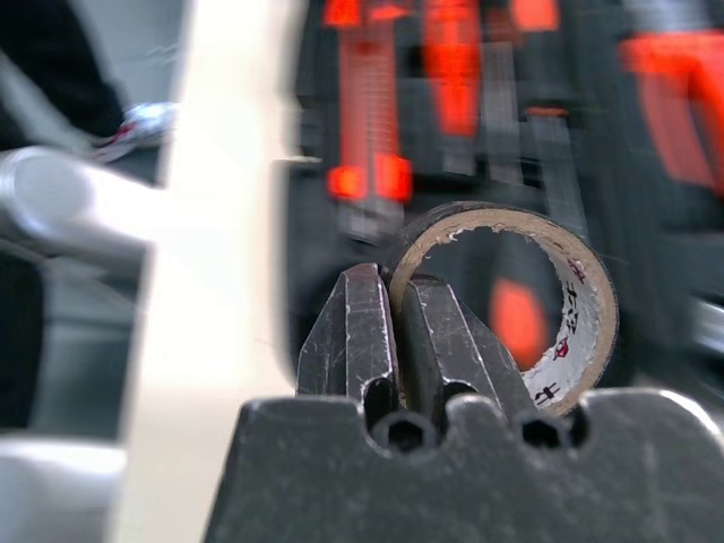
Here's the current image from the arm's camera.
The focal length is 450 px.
depth at point (428,93): 0.208 meters
camera range to point (55,522): 0.314 meters
sensor-to-point (644,276) distance: 0.170 meters
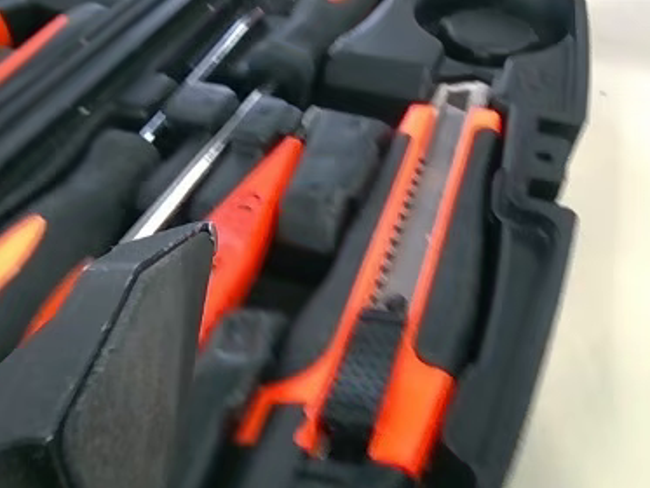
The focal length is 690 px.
depth at the knife at pixel (408,279): 0.158 meters
camera range to point (398,349): 0.143 meters
sensor-to-screwdriver at pixel (300,33) distance: 0.227 meters
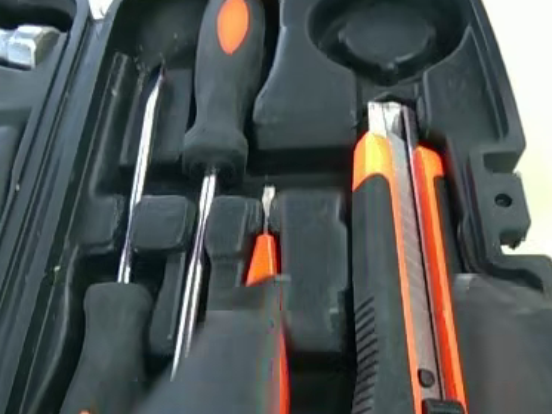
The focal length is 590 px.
depth at the knife at pixel (409,354): 0.139 meters
camera range to point (219,17): 0.223 meters
sensor-to-point (234,399) distance: 0.079 meters
